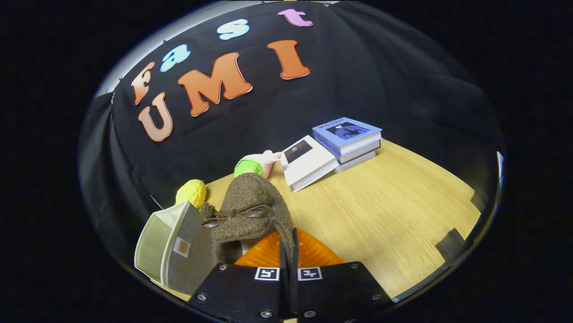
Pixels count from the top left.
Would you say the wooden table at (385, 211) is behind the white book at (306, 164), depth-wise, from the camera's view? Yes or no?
No.
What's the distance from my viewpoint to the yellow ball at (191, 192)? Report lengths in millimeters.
481
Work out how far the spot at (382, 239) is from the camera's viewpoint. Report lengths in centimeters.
20
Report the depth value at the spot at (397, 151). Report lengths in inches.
16
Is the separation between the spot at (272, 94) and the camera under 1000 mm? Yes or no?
Yes.
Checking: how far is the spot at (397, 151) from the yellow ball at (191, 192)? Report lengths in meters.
0.78
